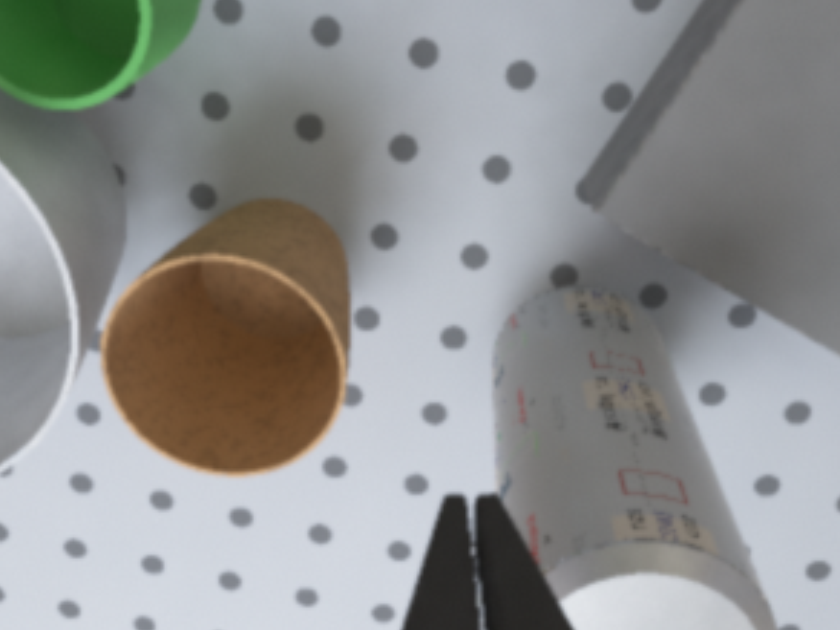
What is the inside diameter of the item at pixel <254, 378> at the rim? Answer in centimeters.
6 cm.
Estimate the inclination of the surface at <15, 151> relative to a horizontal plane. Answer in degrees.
82°.
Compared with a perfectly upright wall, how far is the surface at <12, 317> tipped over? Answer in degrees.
90°.
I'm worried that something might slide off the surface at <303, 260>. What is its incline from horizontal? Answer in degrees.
85°.
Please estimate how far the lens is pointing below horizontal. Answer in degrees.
66°.
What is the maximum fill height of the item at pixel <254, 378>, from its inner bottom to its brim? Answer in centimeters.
7 cm.
